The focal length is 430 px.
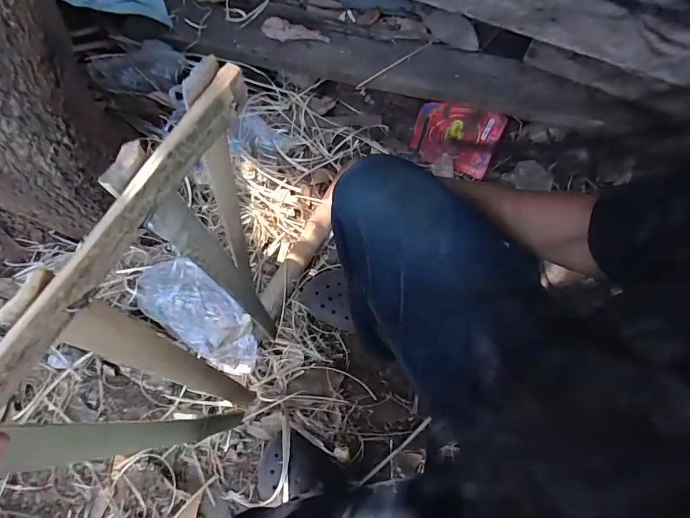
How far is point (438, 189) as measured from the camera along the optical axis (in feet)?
1.46

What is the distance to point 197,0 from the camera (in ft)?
3.14

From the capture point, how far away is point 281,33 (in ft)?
3.03

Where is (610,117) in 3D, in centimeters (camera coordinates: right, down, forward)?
(56.2, -30.0, 90.9)

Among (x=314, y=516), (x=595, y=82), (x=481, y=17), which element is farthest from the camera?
(x=595, y=82)

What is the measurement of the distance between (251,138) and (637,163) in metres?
0.82

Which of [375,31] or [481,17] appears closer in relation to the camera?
[481,17]

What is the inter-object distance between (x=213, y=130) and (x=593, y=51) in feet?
2.55

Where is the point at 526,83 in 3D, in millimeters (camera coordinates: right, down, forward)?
(391, -379, 926)

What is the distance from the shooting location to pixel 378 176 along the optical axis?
44.3 centimetres

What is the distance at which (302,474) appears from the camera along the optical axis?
705 millimetres

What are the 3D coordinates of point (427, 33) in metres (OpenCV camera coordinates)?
(0.176, -0.485, 0.922)

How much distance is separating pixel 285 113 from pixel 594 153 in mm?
684

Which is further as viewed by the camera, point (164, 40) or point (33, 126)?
point (164, 40)

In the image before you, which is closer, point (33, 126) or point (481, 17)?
point (33, 126)

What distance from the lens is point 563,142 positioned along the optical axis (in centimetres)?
94.2

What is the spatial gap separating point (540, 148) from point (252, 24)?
0.69 meters

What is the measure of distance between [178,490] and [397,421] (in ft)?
1.28

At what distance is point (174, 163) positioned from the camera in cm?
18.9

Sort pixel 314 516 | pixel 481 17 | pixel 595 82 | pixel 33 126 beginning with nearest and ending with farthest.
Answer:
pixel 314 516 → pixel 33 126 → pixel 481 17 → pixel 595 82

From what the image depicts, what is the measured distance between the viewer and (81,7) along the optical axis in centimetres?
87.1

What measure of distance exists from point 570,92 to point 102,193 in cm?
95.6

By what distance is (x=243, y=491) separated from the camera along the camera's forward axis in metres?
0.73
